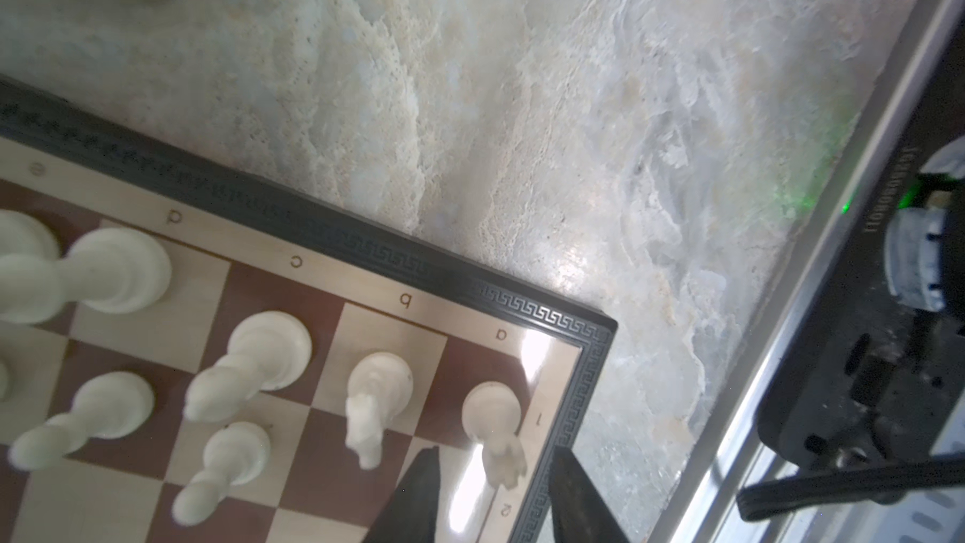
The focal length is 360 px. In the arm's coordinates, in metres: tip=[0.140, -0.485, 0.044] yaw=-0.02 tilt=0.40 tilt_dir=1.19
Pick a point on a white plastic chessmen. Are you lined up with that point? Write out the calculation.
White plastic chessmen: at (265, 361)
Going straight down, the gripper lands at: (485, 438)
Offset right in the picture ≈ -0.057 m
Offset up in the picture ≈ 0.028 m
Picture right, in the arm's axes = (cos(yaw), sin(yaw)) = (cos(-0.02), sin(-0.02)) = (1.000, -0.020)
Picture up, in the arm's axes = (-sin(yaw), cos(yaw)) = (0.020, 1.000)
Move = offset right · picture right + offset up · picture up = -0.057 · (1.000, -0.020) + 0.028 · (0.020, 1.000) = (-0.056, 0.029) m
New position = tip + move = (0.140, -0.485) + (-0.056, 0.029) = (0.084, -0.456) m
Distance to move = √((-0.056)² + 0.029²) = 0.063 m
Lined up (within 0.02 m)? 0.063 ≥ 0.02, so no
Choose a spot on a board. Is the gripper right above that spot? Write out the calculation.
Board: at (265, 249)
Going straight down, the gripper lands at: (485, 438)
Offset right in the picture ≈ -0.059 m
Offset up in the picture ≈ 0.054 m
Picture right, in the arm's axes = (cos(yaw), sin(yaw)) = (cos(-0.02), sin(-0.02)) = (1.000, -0.020)
Picture up, in the arm's axes = (-sin(yaw), cos(yaw)) = (0.020, 1.000)
Move = offset right · picture right + offset up · picture up = -0.059 · (1.000, -0.020) + 0.054 · (0.020, 1.000) = (-0.058, 0.055) m
New position = tip + move = (0.140, -0.485) + (-0.058, 0.055) = (0.082, -0.430) m
Distance to move = √((-0.058)² + 0.055²) = 0.080 m
Lined up (within 0.02 m)? 0.080 ≥ 0.02, so no
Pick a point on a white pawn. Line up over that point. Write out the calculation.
White pawn: at (237, 452)
Going straight down, the gripper lands at: (485, 438)
Offset right in the picture ≈ -0.067 m
Offset up in the picture ≈ 0.003 m
Picture right, in the arm's axes = (cos(yaw), sin(yaw)) = (cos(-0.02), sin(-0.02)) = (1.000, -0.020)
Picture up, in the arm's axes = (-sin(yaw), cos(yaw)) = (0.020, 1.000)
Move = offset right · picture right + offset up · picture up = -0.067 · (1.000, -0.020) + 0.003 · (0.020, 1.000) = (-0.067, 0.004) m
New position = tip + move = (0.140, -0.485) + (-0.067, 0.004) = (0.073, -0.481) m
Distance to move = √((-0.067)² + 0.004²) = 0.067 m
Lined up already (within 0.02 m)? 0.067 ≥ 0.02, so no
